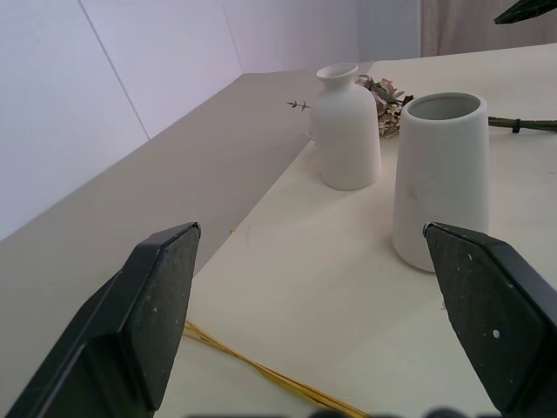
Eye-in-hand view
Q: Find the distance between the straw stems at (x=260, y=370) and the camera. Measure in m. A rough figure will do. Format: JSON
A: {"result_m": 0.26}
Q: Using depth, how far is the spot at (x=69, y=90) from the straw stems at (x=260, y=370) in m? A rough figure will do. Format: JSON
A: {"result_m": 0.58}
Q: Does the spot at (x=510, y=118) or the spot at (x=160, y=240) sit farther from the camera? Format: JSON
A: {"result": "spot at (x=510, y=118)"}
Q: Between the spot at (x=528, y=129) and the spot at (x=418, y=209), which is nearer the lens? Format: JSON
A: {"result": "spot at (x=418, y=209)"}
